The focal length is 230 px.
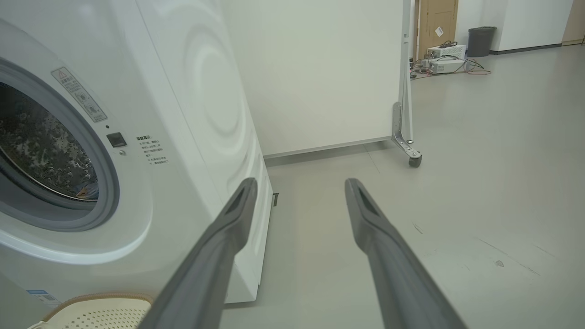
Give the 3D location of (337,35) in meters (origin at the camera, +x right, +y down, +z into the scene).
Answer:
(0.186, -0.584, 0.881)

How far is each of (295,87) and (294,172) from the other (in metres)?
0.405

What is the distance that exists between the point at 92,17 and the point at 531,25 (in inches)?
162.71

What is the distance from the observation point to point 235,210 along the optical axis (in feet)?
0.304

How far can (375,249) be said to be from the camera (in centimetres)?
7.9

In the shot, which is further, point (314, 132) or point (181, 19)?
point (314, 132)

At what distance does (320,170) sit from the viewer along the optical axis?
44.23 inches

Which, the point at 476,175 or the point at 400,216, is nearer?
the point at 400,216

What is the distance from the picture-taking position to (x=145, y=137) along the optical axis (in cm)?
32.4

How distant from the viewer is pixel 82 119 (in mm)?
314

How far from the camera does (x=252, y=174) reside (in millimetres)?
702

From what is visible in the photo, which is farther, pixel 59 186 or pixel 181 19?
pixel 59 186

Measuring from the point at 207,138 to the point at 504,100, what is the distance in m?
1.900

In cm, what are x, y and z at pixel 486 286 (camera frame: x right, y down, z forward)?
(46.0, 24.3, 50.5)

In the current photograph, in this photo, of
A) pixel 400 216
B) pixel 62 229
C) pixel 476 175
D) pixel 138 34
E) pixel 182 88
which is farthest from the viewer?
pixel 476 175

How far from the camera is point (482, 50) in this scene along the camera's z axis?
2699 mm

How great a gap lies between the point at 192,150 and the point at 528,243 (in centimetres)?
84.7

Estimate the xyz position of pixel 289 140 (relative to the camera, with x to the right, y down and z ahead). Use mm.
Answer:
(-4, -214, 1129)

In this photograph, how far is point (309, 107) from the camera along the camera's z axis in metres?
1.039

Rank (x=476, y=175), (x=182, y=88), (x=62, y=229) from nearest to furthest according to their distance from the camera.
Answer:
1. (x=182, y=88)
2. (x=62, y=229)
3. (x=476, y=175)

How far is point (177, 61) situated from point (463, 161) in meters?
1.091

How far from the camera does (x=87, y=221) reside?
445 millimetres

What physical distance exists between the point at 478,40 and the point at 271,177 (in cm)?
340.4
